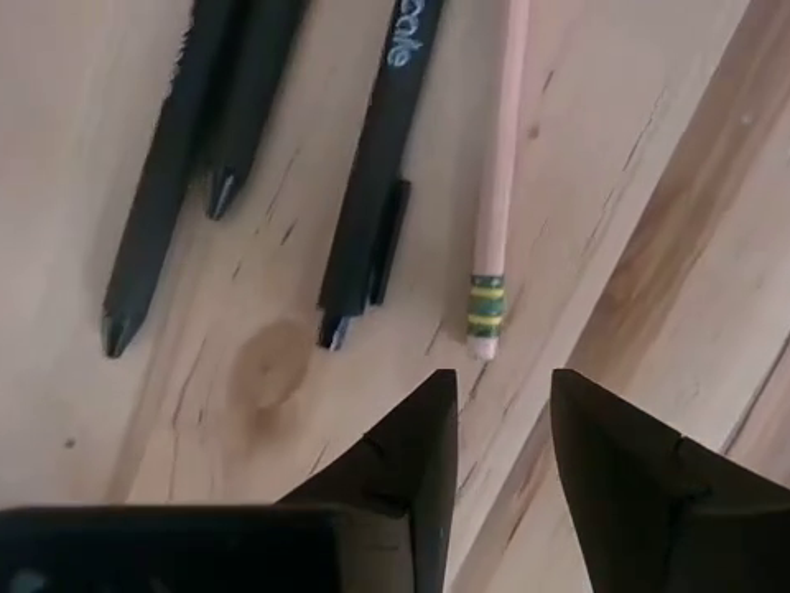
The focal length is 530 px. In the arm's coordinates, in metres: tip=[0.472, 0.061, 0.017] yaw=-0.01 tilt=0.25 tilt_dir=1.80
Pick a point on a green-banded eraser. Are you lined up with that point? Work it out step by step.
Green-banded eraser: at (486, 308)
Spot straight below the gripper: (506, 359)
Gap right in the image: about -0.005 m
Gap up in the image: about 0.014 m
Image right, in the arm's axes = (cos(yaw), sin(yaw)) = (cos(-0.01), sin(-0.01)) = (1.000, -0.010)
Image up, in the arm's axes = (-sin(yaw), cos(yaw)) = (0.010, 1.000)
Move = gap right * image right + gap up * image up = -0.005 * (1.000, -0.010) + 0.014 * (0.010, 1.000) = (-0.005, 0.014) m
New position = tip + move = (0.472, 0.061) + (-0.005, 0.014) = (0.467, 0.075) m
Distance to move = sqrt((-0.005)^2 + 0.014^2) = 0.015 m
Lined up (within 0.02 m)? 0.015 < 0.02, so yes
